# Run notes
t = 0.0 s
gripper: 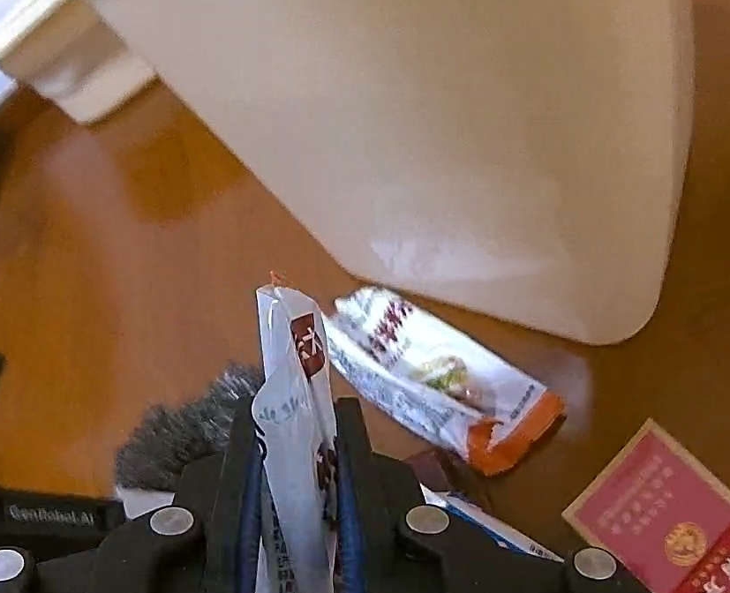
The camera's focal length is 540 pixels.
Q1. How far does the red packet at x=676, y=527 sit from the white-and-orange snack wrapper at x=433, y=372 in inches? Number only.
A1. 5.3

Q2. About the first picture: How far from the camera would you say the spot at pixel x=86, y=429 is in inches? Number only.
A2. 13.9

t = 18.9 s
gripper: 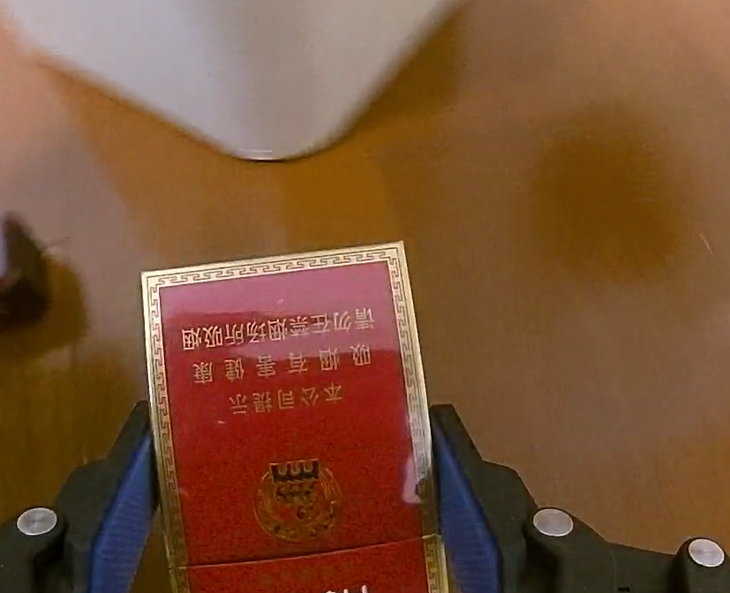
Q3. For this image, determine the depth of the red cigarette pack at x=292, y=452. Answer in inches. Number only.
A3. 4.1

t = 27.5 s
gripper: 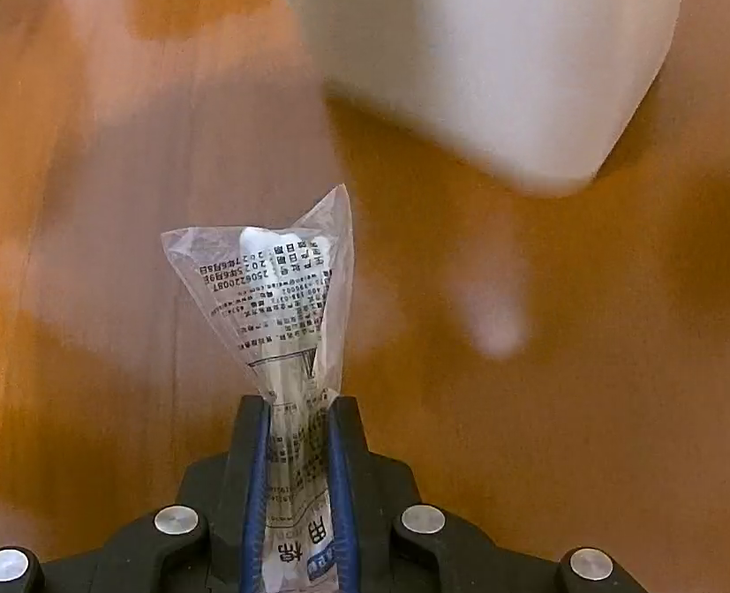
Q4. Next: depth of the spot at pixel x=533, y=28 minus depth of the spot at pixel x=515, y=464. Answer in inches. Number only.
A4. -1.7

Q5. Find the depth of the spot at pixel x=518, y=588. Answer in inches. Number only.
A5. 2.7

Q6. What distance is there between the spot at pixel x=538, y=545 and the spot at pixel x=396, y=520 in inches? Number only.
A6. 6.9

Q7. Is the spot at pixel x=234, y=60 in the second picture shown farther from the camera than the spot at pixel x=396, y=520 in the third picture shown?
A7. Yes.

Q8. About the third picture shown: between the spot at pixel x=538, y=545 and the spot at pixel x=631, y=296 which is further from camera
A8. spot at pixel x=631, y=296

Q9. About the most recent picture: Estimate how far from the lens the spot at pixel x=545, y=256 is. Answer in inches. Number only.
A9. 11.0

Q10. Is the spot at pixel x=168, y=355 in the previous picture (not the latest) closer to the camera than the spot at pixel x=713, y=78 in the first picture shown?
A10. Yes.

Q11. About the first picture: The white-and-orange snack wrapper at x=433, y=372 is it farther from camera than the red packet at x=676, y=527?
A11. Yes.

